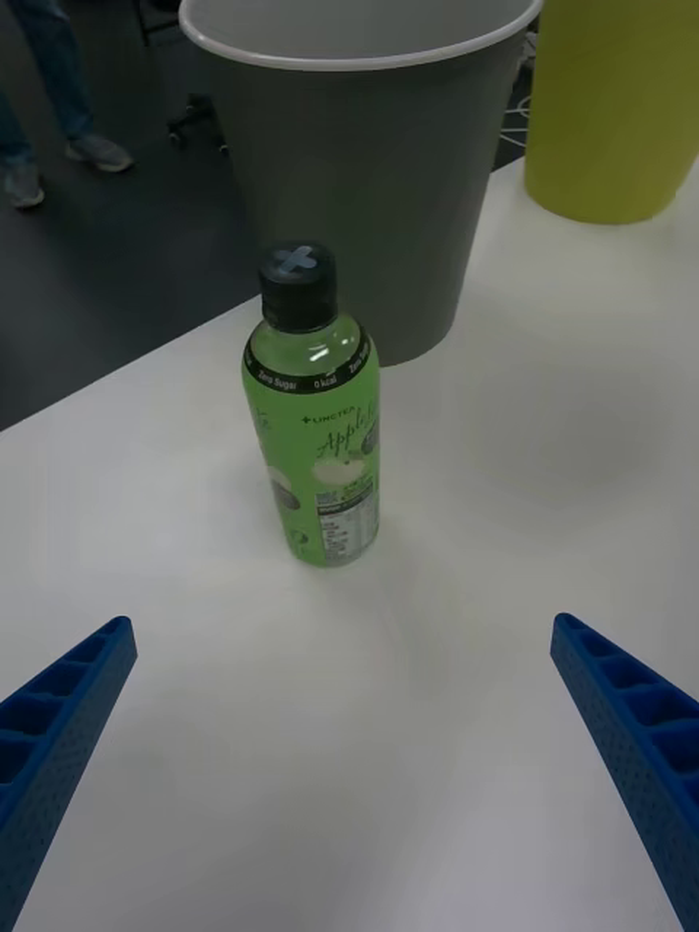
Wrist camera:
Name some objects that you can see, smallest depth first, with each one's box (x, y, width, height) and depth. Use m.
green bottle: [242, 243, 137, 323], 0.235 m
gray bucket: [181, 0, 361, 364], 0.300 m
yellow bucket: [526, 0, 173, 223], 0.501 m
black office chair: [133, 0, 94, 154], 2.256 m

